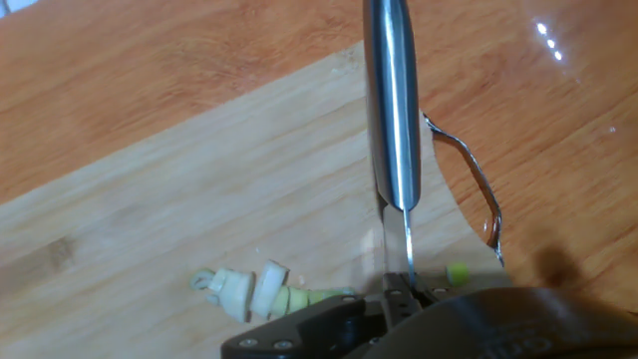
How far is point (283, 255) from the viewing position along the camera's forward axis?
0.937 ft

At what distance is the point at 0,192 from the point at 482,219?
323 mm

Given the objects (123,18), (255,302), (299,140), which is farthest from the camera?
(123,18)

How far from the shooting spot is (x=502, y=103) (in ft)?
1.033

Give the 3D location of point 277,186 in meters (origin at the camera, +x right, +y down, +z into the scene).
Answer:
(-0.031, 0.004, 0.291)

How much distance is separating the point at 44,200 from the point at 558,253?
0.336m

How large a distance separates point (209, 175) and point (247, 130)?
0.038 m

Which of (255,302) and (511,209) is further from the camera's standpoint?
(511,209)

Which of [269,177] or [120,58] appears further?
[120,58]

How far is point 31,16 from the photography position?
0.316 m

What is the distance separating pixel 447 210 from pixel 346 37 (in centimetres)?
13.7

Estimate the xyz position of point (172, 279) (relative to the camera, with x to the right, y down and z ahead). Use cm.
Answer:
(-9.5, 6.1, 28.2)

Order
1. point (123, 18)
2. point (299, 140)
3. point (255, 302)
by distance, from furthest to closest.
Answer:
point (123, 18), point (299, 140), point (255, 302)

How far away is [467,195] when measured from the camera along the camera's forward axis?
30.7 centimetres

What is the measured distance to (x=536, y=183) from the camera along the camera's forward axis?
0.309 meters

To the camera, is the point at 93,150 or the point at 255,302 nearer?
the point at 255,302

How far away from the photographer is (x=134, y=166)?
0.290m

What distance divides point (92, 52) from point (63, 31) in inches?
1.02

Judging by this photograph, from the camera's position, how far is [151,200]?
28.8 centimetres

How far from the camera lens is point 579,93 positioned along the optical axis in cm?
31.7

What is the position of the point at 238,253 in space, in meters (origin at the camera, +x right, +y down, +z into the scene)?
(-0.055, 0.046, 0.285)

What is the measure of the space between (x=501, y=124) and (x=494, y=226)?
0.071m

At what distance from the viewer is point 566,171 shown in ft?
1.018
